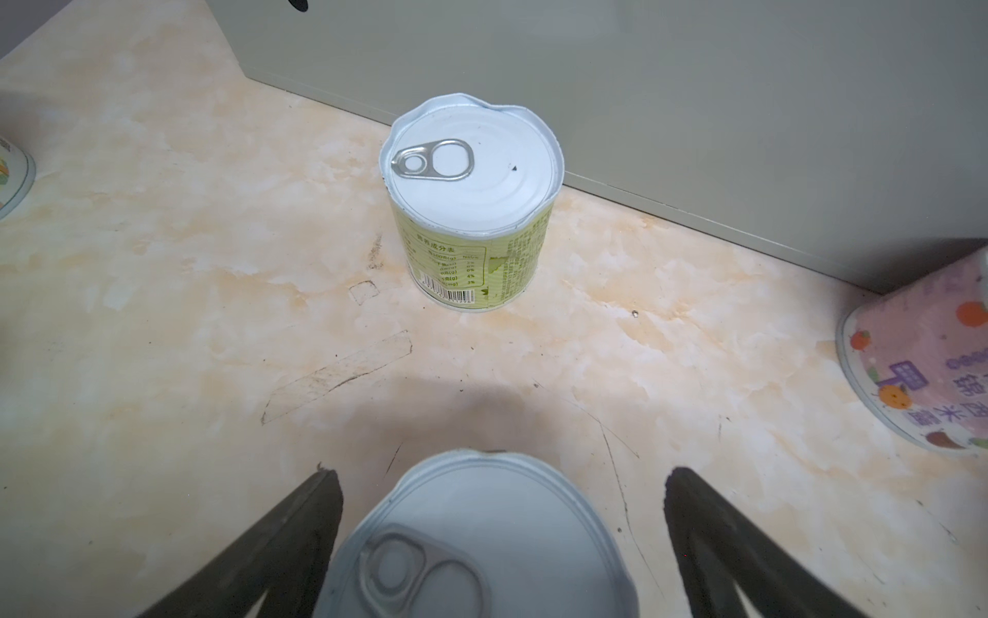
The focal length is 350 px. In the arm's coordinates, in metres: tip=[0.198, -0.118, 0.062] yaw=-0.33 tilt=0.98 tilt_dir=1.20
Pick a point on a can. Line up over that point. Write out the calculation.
Can: pixel (471, 157)
Going straight down, the gripper lands at: (497, 493)
Error right in the picture ≈ -0.010 m
Error up in the picture ≈ 0.113 m
Picture right, in the arm's axes = (cos(yaw), sin(yaw)) = (cos(-0.33), sin(-0.33)) = (0.946, -0.324)
Picture up, in the arm's axes = (-sin(yaw), cos(yaw)) = (0.324, 0.946)
Move = error right · picture right + error up · picture up = -0.010 · (0.946, -0.324) + 0.113 · (0.324, 0.946) = (0.027, 0.110) m
Target = tip + move = (0.198, -0.118) + (0.027, 0.110) = (0.225, -0.008) m
Distance to move = √(0.027² + 0.110²) = 0.113 m
Lined up to begin with (within 0.02 m)? 0.113 ≥ 0.02, so no
